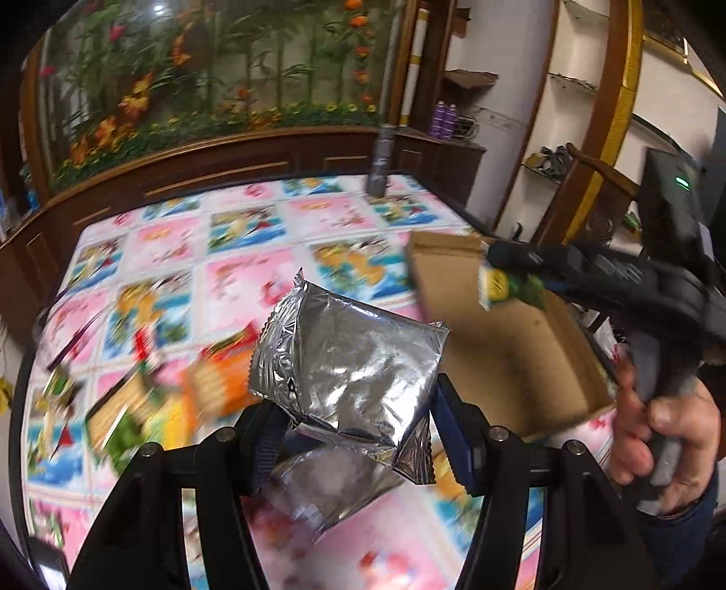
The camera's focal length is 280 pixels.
[request] With the foil pouch seen at 349,363 as zero, what's the depth of point 435,136? I need it in mm.
[reply] It's 1185 mm deeper.
[request] At what distance from the camera does point 358,104 appear? I need it in mm.
[reply] Close to 1124 mm.
[request] Please tell me the depth of point 321,156 as seen from the camera. I need it in mm.
[reply] I'd say 1186 mm.
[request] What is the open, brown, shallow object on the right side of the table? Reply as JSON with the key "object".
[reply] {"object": "cardboard box"}
[request] Let me know the depth of point 360,503. I need it in mm.
[reply] The camera is 156 mm from point 360,503.
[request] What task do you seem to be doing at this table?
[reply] Sorting or packing packaged items
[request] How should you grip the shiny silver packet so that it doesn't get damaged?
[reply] Gently, without crushing or tearing it
